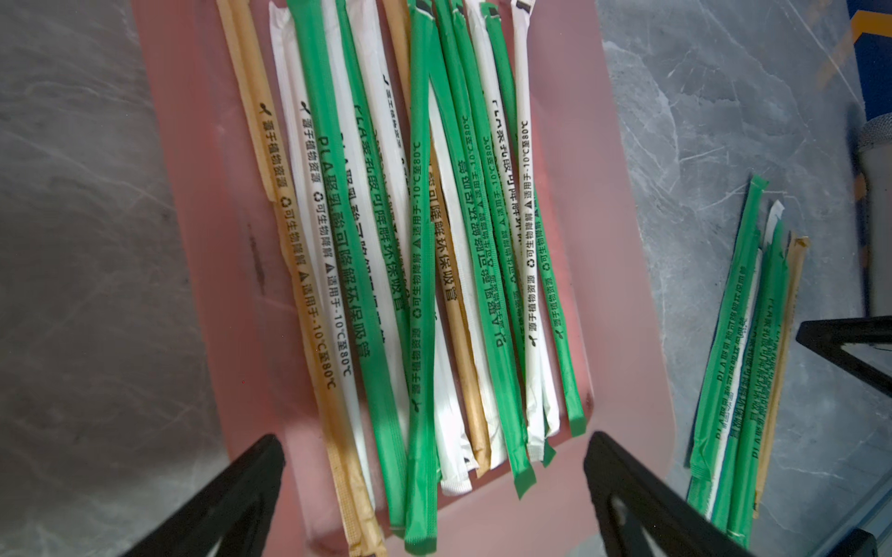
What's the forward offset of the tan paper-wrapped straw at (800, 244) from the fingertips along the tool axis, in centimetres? 21 centimetres
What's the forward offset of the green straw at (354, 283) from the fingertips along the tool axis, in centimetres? 5 centimetres
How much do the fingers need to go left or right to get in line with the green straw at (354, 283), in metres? 0.04 metres left
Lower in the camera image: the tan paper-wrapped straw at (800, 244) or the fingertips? the fingertips
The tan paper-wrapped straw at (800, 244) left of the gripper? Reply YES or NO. NO
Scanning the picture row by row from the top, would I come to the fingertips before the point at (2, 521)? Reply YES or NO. YES
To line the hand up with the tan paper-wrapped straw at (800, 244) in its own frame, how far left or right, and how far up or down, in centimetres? 34 centimetres right / 2 centimetres down
